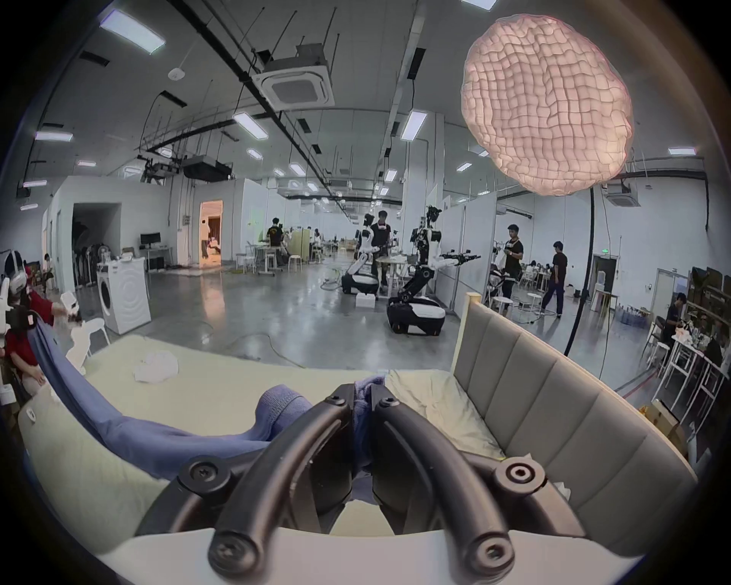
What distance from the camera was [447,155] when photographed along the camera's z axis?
540.6 cm

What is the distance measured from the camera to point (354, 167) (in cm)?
650.9

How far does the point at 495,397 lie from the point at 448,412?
7.06 inches

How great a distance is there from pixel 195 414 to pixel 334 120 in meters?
6.903

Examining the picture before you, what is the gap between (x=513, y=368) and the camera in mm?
520

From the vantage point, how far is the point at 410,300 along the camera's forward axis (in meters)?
2.586

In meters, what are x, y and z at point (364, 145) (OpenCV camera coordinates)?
(-0.048, -4.630, 5.800)

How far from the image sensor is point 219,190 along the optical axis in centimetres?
542.4

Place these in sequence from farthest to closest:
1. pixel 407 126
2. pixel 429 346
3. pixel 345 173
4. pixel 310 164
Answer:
pixel 345 173
pixel 310 164
pixel 407 126
pixel 429 346

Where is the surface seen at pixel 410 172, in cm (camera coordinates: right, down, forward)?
(120.9, -320.8, 513.2)

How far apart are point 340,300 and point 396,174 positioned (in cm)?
467.5

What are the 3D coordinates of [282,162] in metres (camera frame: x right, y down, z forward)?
(-2.746, -4.330, 5.984)

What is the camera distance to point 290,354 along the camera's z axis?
1.871 m

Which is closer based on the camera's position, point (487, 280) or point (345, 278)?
point (487, 280)

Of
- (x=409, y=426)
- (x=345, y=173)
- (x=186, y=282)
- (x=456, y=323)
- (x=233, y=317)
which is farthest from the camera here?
(x=345, y=173)

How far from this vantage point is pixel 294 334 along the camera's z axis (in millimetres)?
2270

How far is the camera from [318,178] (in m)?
6.347

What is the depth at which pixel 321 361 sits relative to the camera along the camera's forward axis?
1.799 metres

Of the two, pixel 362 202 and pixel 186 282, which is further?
pixel 362 202

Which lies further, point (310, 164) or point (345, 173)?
point (345, 173)

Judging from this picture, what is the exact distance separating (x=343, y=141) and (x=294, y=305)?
550.1cm

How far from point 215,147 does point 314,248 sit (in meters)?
4.736

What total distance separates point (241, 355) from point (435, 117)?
267.86 inches
